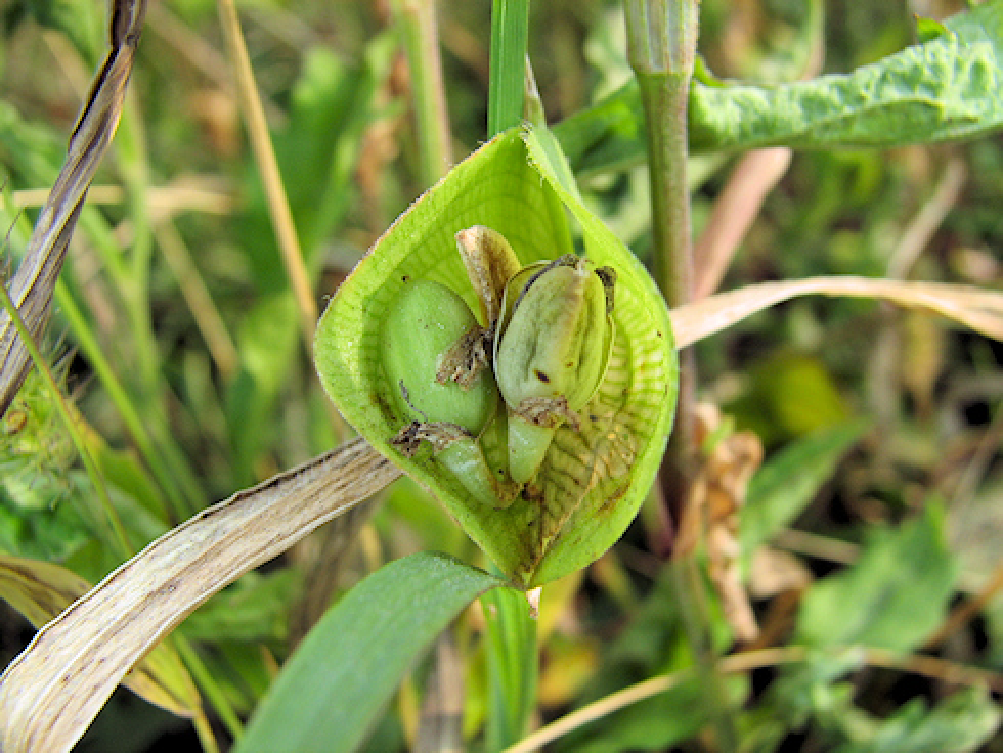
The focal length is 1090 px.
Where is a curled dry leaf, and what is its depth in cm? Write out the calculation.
Position in the image: (723, 514)
Opposite edges: (713, 406), (737, 639)
Size in the image = √((737 − 713)² + (639 − 406)²) = 234 px
True size ≈ 1.7 cm
Depth = focal length × true size / size in the image = 1090 × 1.7 / 234 = 7.9 cm
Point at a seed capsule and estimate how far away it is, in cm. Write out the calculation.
Position in the image: (441, 385)
Opposite edges: (408, 281), (480, 500)
Size in the image = √((480 − 408)² + (500 − 281)²) = 231 px
True size ≈ 1.2 cm
Depth = focal length × true size / size in the image = 1090 × 1.2 / 231 = 5.7 cm
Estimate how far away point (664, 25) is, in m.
0.06
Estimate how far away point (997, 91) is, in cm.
6.1
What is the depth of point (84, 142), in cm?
5.7
